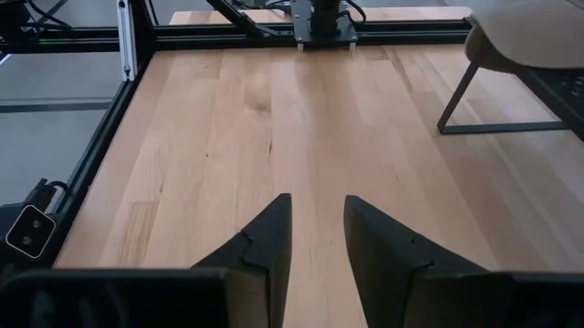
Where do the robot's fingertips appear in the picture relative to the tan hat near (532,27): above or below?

below

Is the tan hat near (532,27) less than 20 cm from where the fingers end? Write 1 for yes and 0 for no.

0

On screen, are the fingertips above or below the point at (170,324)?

above

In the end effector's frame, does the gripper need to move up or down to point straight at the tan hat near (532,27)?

up

